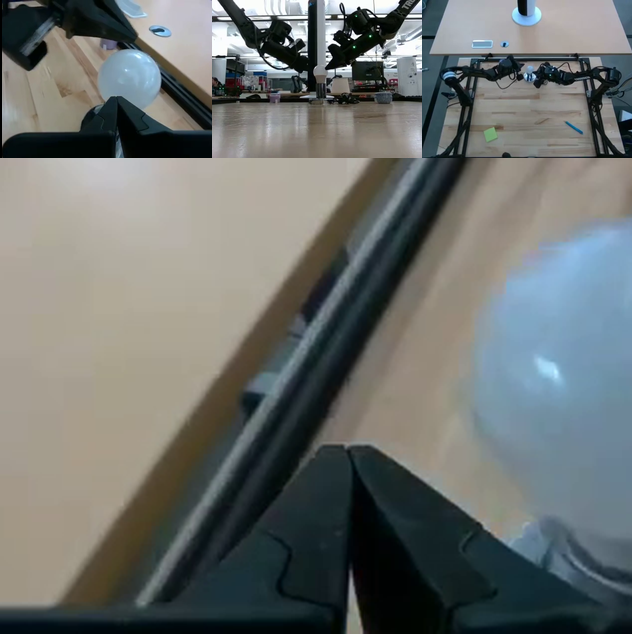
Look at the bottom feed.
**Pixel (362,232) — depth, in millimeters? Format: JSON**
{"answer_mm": 427}

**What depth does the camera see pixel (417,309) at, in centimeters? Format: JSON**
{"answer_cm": 34.7}

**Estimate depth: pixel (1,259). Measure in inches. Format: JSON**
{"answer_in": 24.3}

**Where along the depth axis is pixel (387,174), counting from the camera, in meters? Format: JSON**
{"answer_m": 0.466}

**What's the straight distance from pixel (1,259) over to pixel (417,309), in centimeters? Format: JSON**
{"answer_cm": 46.4}

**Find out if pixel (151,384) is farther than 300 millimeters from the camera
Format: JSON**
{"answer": true}

